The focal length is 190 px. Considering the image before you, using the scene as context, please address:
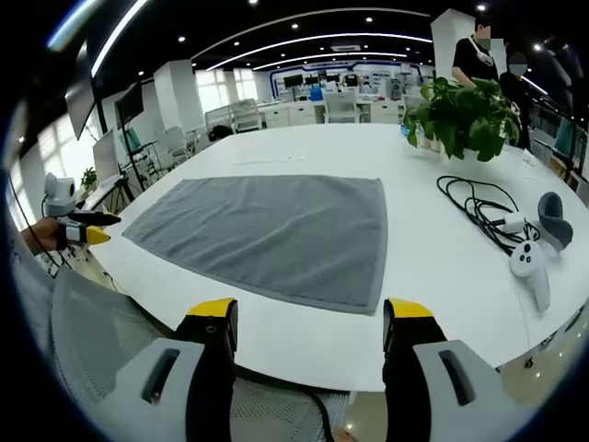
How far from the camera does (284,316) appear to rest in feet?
0.714

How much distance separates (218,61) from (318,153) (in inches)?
241.83

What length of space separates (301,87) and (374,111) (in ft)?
12.601

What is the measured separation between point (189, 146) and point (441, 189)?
401.4cm

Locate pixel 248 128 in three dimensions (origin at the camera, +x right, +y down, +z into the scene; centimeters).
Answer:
(-87.6, -138.4, 282.1)

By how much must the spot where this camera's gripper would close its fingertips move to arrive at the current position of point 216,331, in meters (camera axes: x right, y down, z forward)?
(-0.047, -0.007, -0.063)

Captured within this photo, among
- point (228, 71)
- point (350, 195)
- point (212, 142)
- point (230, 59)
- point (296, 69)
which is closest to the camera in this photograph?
point (350, 195)

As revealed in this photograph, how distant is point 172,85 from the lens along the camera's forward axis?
284.6cm

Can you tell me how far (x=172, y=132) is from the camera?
9.303 ft

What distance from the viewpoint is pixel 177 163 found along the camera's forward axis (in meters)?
2.649

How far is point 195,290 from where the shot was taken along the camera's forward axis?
25.8cm

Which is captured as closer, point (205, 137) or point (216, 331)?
point (216, 331)

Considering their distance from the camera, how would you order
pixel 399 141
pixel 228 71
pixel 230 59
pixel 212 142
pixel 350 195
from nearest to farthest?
pixel 350 195 → pixel 399 141 → pixel 212 142 → pixel 230 59 → pixel 228 71

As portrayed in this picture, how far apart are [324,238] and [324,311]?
0.128 metres

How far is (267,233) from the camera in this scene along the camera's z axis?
1.139ft

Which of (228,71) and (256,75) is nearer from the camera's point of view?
(228,71)

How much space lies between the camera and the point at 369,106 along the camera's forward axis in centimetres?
231.9

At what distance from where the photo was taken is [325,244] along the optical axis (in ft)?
1.011

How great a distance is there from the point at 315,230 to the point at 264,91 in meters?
7.165

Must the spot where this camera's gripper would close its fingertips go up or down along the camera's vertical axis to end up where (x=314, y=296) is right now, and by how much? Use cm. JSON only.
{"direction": "down", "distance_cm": 5.0}

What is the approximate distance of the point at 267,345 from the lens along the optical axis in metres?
0.187

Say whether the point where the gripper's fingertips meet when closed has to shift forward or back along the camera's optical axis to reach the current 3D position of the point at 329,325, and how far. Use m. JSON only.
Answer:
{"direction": "forward", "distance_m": 0.073}

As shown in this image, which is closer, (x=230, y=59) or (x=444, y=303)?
(x=444, y=303)

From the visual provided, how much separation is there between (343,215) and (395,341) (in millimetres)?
300

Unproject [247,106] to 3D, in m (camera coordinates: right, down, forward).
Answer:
(-0.900, -1.728, 2.669)

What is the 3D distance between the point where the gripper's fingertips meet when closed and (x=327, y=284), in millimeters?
128

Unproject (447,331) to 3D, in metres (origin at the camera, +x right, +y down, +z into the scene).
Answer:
(0.174, 0.141, 0.154)
